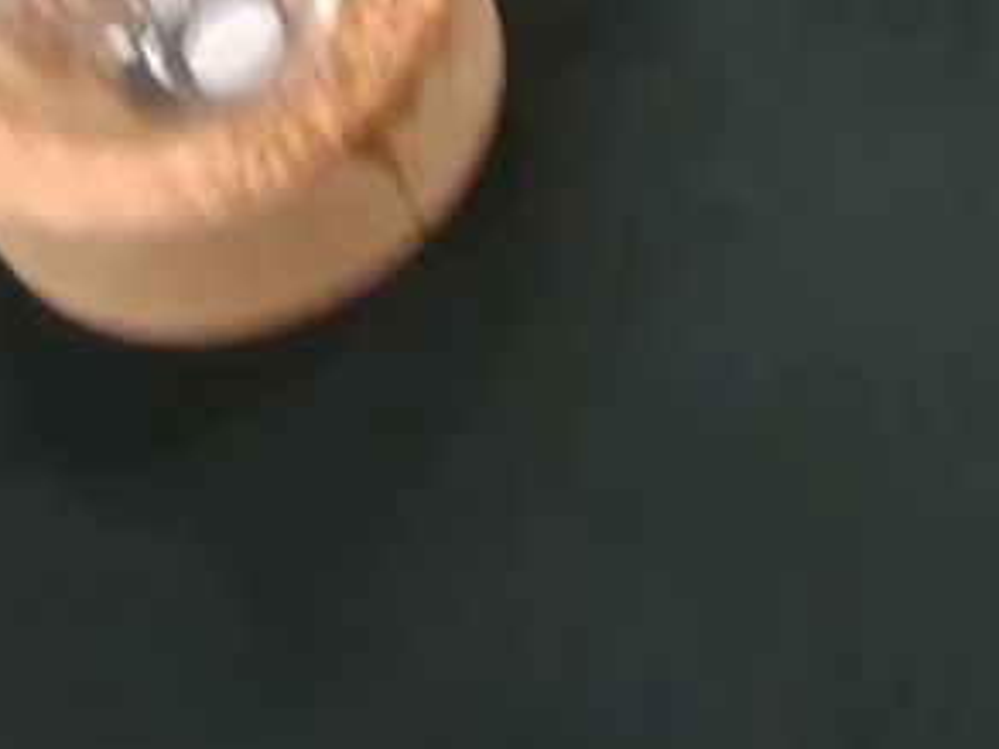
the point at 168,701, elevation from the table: 0.0 inches
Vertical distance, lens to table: 9.2 inches
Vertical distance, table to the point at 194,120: 1.1 inches
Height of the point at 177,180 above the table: 1.0 inches
